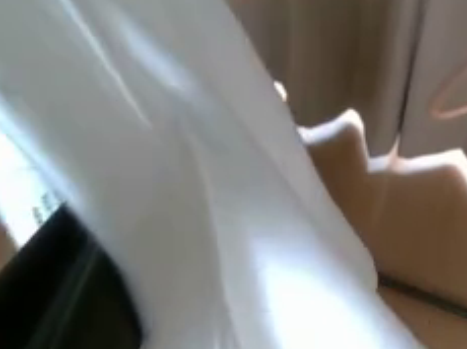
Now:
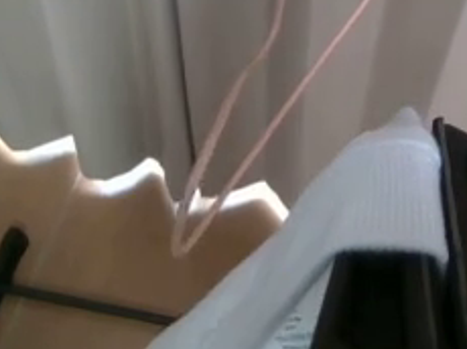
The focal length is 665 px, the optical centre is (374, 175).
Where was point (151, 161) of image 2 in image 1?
[352, 112]
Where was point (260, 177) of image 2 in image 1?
[458, 144]
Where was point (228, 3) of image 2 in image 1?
out of view
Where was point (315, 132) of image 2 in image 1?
out of view
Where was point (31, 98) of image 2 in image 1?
[258, 37]
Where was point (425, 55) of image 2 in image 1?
out of view
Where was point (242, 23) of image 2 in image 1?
out of view
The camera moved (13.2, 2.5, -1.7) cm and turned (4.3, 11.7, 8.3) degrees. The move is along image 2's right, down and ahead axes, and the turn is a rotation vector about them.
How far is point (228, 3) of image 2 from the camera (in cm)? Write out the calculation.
Match in image 1: out of view, so can't triangulate
Depth ≈ 95.8 cm
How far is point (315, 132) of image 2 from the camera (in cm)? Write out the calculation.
Match in image 1: out of view, so can't triangulate
Depth ≈ 118.0 cm
